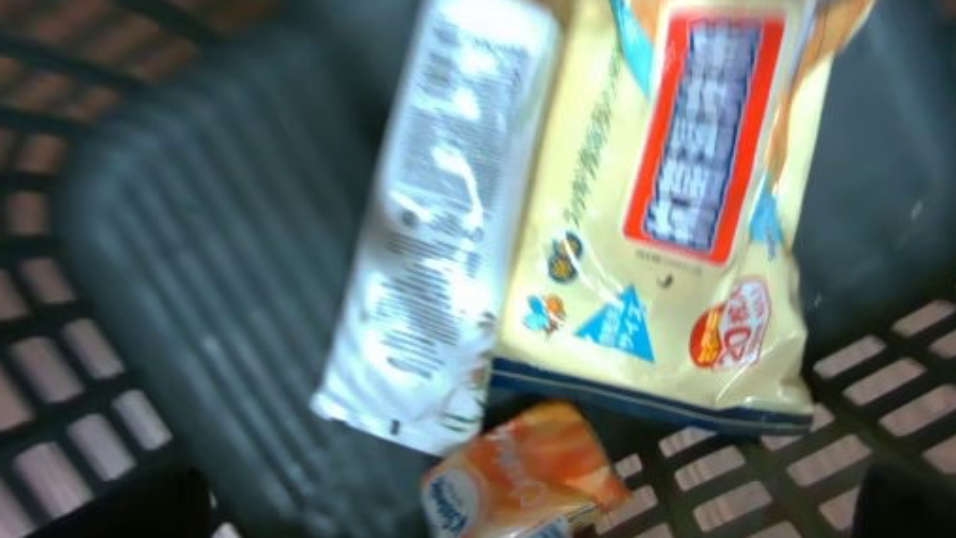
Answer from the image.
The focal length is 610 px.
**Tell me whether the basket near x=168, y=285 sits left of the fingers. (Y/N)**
Y.

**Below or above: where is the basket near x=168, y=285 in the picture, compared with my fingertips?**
In the picture, the basket near x=168, y=285 is above the fingertips.

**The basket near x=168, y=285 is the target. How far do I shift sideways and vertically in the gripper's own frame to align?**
Shift 158 mm left and 50 mm down.

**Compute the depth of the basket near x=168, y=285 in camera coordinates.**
Somewhere near 272 mm.

